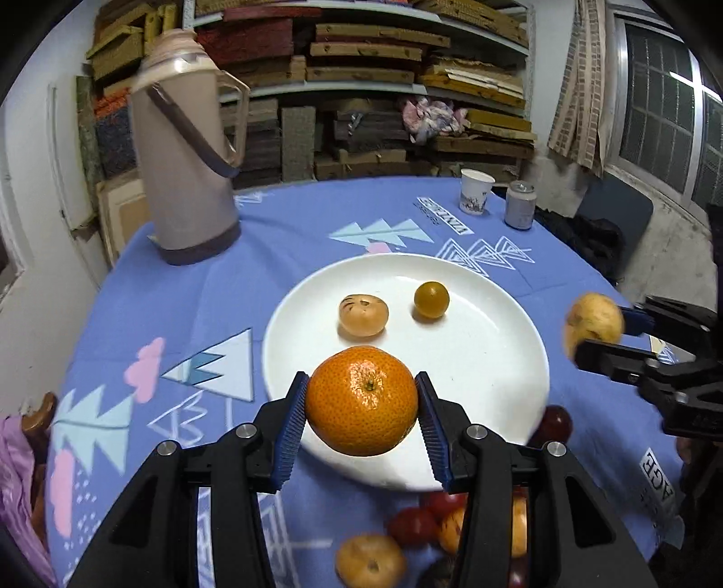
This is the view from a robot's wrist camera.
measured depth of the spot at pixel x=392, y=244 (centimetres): 42
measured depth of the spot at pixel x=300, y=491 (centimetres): 17
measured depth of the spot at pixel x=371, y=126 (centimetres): 118
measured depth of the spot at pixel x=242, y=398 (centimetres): 22
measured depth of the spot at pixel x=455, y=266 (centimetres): 31
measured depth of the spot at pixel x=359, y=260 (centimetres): 32
